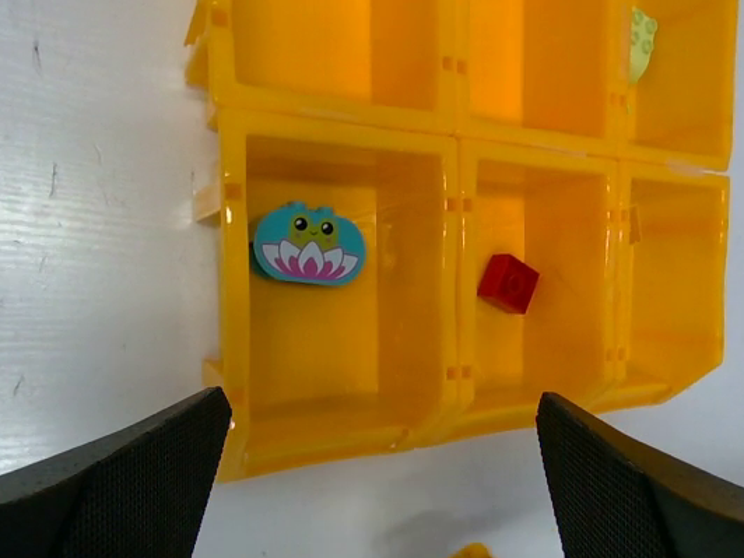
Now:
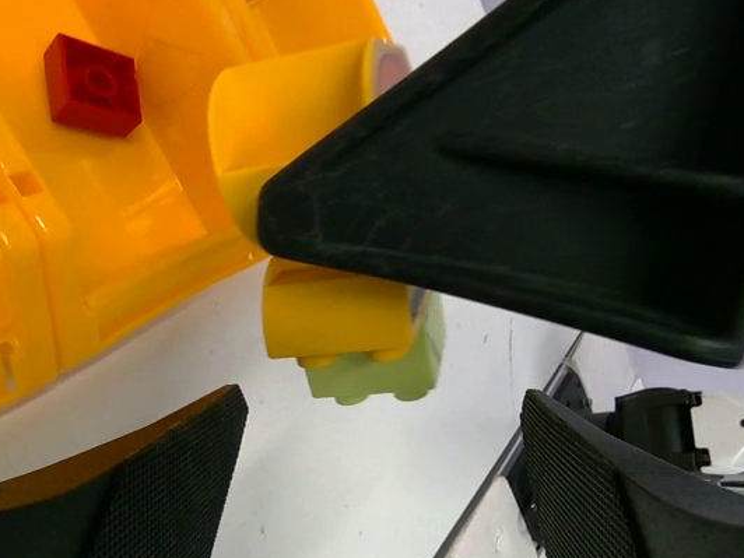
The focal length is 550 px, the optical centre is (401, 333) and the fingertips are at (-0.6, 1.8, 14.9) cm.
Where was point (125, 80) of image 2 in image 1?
[528, 286]
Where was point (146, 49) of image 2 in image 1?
[550, 274]
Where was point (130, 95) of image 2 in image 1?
[526, 296]
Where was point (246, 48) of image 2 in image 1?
[611, 289]
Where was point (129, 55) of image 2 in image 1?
[538, 271]
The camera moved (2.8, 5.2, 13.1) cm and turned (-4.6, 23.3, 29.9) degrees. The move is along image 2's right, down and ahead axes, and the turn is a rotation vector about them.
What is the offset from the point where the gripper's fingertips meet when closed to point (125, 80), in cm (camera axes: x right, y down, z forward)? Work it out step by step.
Same point in image 1: (528, 286)
Lens distortion: small
Corrected for the turn = (528, 286) rotated by (4.6, -23.3, -29.9) degrees = (258, 243)
Parallax in y = 243 - 80 = 163 px
Pixels from centre = 243 - 333 = -90 px
Depth = (focal length × move down - pixels from centre × move ahead) / parallax = (550 × 5.2 - (-90) × 13.1) / 163 = (2860 - (-1179)) / 163 = 4039 / 163 = 24.8 cm
Right of the camera ≈ -12.6 cm
Down from the camera ≈ -11.6 cm
From the fingertips = (right, down, depth) - fingertips = (-12.6, -11.6, 24.8) - (-0.6, 1.8, 14.9) = (-12.0, -13.4, 9.9) cm
Between the fingers? no
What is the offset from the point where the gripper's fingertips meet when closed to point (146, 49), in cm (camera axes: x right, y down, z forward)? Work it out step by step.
Same point in image 1: (550, 274)
Lens distortion: small
Corrected for the turn = (550, 274) rotated by (4.6, -23.3, -29.9) degrees = (272, 222)
Parallax in y = 222 - 49 = 173 px
Pixels from centre = 222 - 333 = -111 px
Depth = (focal length × move down - pixels from centre × move ahead) / parallax = (550 × 5.2 - (-111) × 13.1) / 173 = (2860 - (-1454.1)) / 173 = 4314.1 / 173 = 24.9 cm
Right of the camera ≈ -11.7 cm
Down from the camera ≈ -13.1 cm
From the fingertips = (right, down, depth) - fingertips = (-11.7, -13.1, 24.9) - (-0.6, 1.8, 14.9) = (-11.1, -14.9, 10.0) cm
Between the fingers? no
